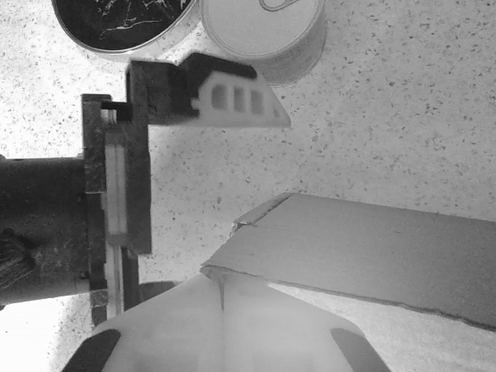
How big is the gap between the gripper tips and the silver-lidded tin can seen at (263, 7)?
16.8 cm
